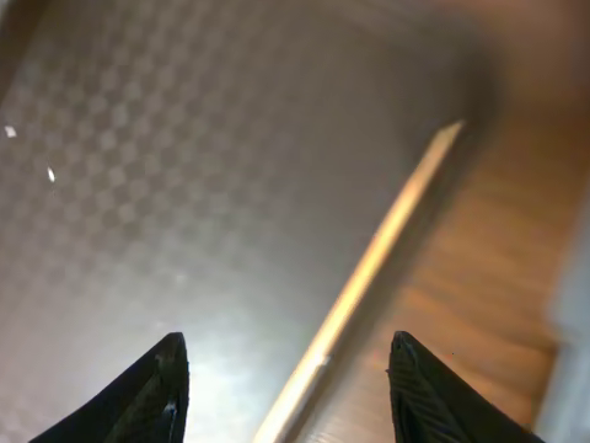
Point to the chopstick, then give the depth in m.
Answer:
(386, 240), 0.233 m

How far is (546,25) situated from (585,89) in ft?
0.136

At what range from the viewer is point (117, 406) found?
0.067 m

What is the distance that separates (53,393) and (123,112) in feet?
0.637

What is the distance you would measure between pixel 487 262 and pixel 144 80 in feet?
0.776

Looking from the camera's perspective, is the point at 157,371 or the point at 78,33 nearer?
the point at 157,371

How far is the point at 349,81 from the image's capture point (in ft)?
0.771

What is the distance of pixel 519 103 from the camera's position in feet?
0.727

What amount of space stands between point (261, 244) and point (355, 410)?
0.114 metres

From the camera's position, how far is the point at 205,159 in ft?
0.815

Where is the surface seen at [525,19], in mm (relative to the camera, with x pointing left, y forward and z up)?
(-128, 221, 113)

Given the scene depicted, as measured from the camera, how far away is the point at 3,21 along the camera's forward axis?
261 millimetres

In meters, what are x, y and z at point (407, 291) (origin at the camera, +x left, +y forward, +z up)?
(-0.065, 0.232, -0.040)

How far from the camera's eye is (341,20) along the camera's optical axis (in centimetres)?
23.5

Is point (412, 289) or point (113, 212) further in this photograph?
point (113, 212)

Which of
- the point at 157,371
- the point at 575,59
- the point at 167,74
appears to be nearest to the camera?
the point at 157,371

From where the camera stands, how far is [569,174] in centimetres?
21.8

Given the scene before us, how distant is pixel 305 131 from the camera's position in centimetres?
23.9
